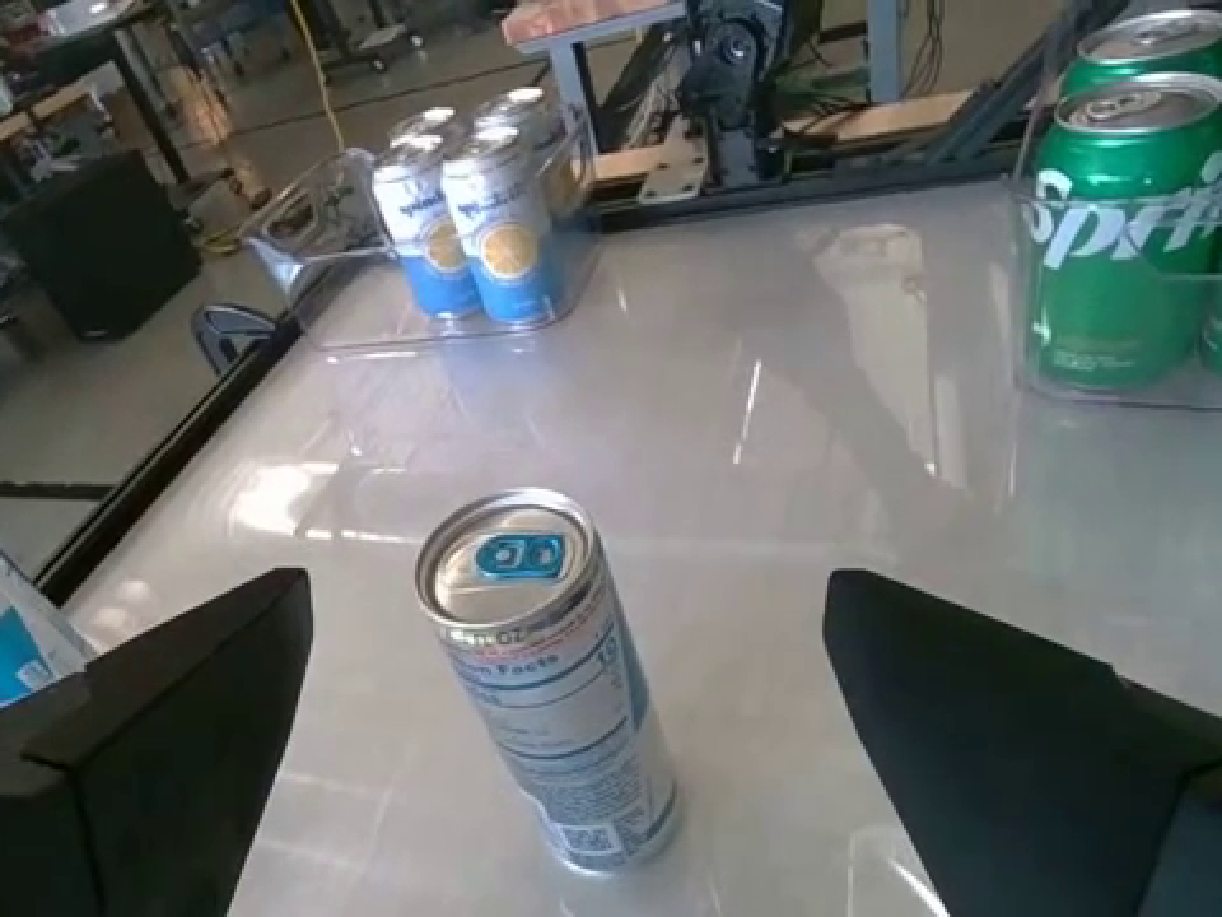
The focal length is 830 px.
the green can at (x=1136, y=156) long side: 13.0 centimetres.
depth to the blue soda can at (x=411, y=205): 57.6 centimetres.
